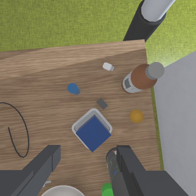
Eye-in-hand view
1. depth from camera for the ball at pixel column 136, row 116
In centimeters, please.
33.9 cm.
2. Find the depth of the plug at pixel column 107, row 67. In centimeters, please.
37.5 cm.
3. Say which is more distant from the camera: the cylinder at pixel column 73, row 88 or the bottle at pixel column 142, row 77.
The cylinder.
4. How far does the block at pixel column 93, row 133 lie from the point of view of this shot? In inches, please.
12.1 in.
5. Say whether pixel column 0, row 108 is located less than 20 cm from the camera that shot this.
Nope.
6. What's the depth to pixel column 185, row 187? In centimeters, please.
74.7 cm.
